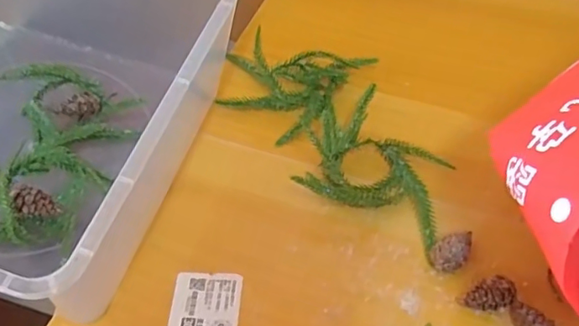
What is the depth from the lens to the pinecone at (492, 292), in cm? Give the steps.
Edges: (462, 303), (515, 286)
Real span across the line of sight ≈ 3.7 cm
Span in the image = √((515 - 462)² + (303 - 286)²) = 56 px
Focal length ≈ 540 px
Distance from the camera = focal length × real span / span in the image = 540 × 3.7 / 56 = 35.7 cm
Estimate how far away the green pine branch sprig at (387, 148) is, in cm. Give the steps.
Edges: (291, 178), (431, 262)
Real span across the line of sight ≈ 12.7 cm
Span in the image = √((431 - 291)² + (262 - 178)²) = 163 px
Distance from the camera = focal length × real span / span in the image = 540 × 12.7 / 163 = 42.1 cm
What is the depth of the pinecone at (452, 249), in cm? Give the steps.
Edges: (428, 252), (470, 252)
Real span across the line of sight ≈ 3.0 cm
Span in the image = 470 - 428 = 42 px
Distance from the camera = focal length × real span / span in the image = 540 × 3.0 / 42 = 38.6 cm
